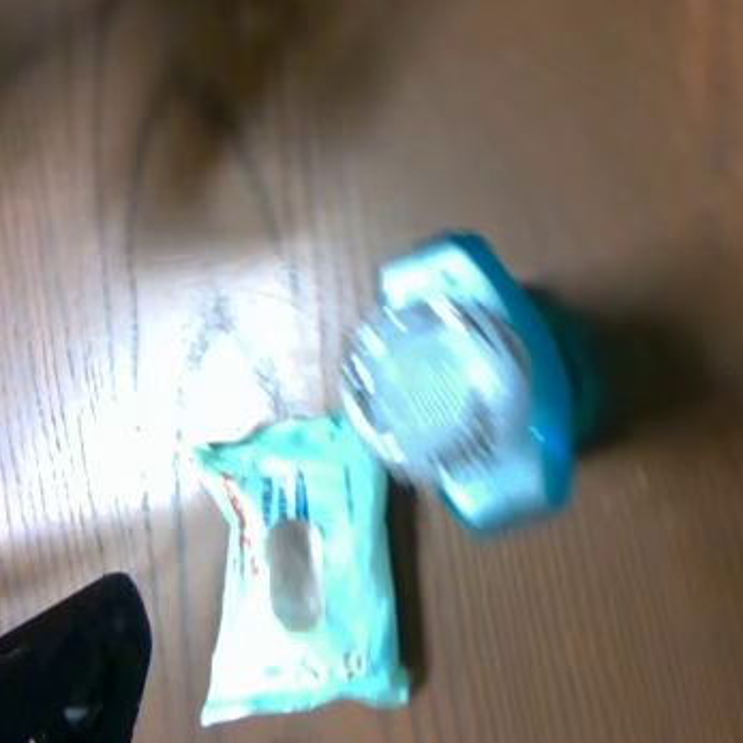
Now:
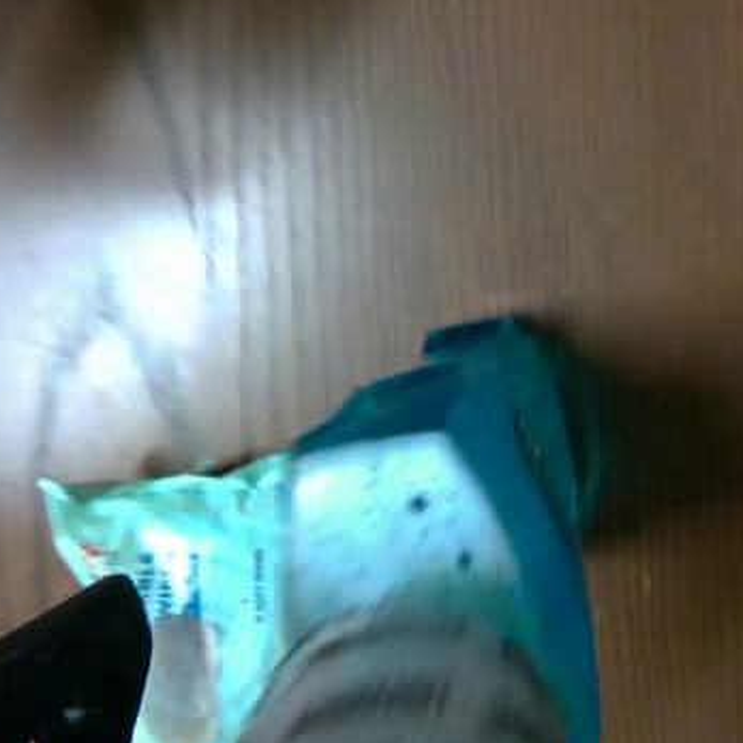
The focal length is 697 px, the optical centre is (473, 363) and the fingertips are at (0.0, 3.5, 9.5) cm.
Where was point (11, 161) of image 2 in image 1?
[151, 228]
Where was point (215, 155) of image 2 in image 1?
[294, 204]
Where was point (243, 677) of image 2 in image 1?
[342, 573]
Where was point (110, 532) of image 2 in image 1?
[239, 465]
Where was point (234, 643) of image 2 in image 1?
[334, 542]
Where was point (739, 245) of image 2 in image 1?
[665, 219]
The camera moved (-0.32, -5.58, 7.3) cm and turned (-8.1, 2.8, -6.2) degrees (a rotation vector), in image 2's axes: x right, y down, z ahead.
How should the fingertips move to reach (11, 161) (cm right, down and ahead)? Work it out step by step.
In image 1: (151, 228)
Lens distortion: small
With the camera's turn undone = (151, 228) rotated by (8.1, -2.8, 6.2) degrees = (117, 79)
Disparity in x = 117 - 11 = 106 px
Pixels from centre = 117 - 473 = -356 px
Depth = (focal length * move right - pixels from centre * move ahead) / disparity = (697 * (-0.32) - (-356) * 7.3) / 106 = (-223.04 - (-2598.8)) / 106 = 2375.76 / 106 = 22.4 cm
Right of the camera ~ -15.0 cm
Down from the camera ~ -6.6 cm
Offset = (right, down, depth) - fingertips = (-15.0, -6.6, 22.4) - (0.0, 3.5, 9.5) = (-15.0, -10.1, 12.9) cm
Would the fingertips close on that exact spot? no
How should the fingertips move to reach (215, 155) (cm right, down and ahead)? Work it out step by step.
In image 1: (294, 204)
Lens distortion: small
With the camera's turn undone = (294, 204) rotated by (8.1, -2.8, 6.2) degrees = (273, 71)
Disparity in y = 71 - 155 = -84 px
Pixels from centre = 71 - 363 = -292 px
Depth = (focal length * move down - pixels from centre * move ahead) / disparity = (697 * (-5.58) - (-292) * 7.3) / (-84) = (-3889.26 - (-2131.6)) / (-84) = -1757.66 / (-84) = 20.9 cm
Right of the camera = (x - centre x) * depth / focal length = (215 - 473) * 20.9 / 697 = -7.7 cm
Down from the camera = (y - centre y) * depth / focal length = (155 - 363) * 20.9 / 697 = -6.2 cm
Offset = (right, down, depth) - fingertips = (-7.7, -6.2, 20.9) - (0.0, 3.5, 9.5) = (-7.7, -9.7, 11.4) cm
Would the fingertips close on that exact spot? no
